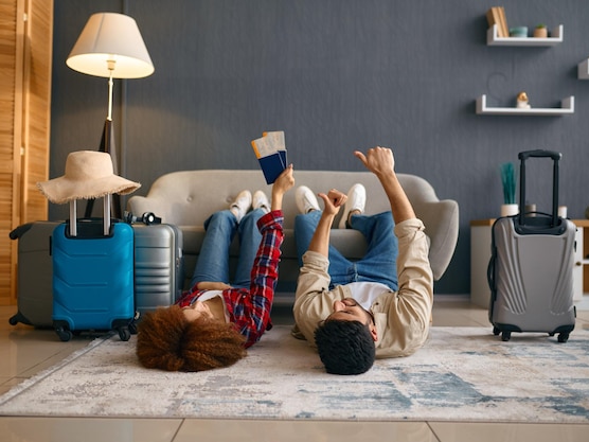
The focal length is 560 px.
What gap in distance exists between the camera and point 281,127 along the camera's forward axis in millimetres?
4200

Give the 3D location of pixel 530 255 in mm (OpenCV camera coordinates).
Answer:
(1036, 154, 2451)

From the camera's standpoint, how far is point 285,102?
4200 mm

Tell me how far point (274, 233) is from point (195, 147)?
2092mm

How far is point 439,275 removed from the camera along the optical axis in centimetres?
329

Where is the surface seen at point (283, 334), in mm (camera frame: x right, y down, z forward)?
(-52, 532, 2623)

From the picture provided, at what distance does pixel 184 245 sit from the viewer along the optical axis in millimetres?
3123

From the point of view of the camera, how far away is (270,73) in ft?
13.8

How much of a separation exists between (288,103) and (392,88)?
2.59ft

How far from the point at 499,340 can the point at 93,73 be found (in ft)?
9.90

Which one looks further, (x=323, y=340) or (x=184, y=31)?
(x=184, y=31)

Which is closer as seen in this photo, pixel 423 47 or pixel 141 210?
pixel 141 210

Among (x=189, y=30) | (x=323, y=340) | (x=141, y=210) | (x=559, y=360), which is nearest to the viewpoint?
(x=323, y=340)

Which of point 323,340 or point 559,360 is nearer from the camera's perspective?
point 323,340

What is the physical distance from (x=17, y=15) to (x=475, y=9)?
3226 millimetres

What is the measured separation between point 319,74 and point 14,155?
2.19 meters

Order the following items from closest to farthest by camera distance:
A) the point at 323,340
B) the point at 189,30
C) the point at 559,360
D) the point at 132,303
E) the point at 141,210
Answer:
the point at 323,340, the point at 559,360, the point at 132,303, the point at 141,210, the point at 189,30

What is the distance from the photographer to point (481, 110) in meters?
4.11

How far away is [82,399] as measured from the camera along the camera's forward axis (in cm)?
153

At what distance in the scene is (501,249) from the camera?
2487 mm

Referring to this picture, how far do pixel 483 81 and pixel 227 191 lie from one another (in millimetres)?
2098

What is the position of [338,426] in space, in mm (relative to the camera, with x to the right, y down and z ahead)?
(106, 496, 1348)

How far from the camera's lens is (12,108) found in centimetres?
367
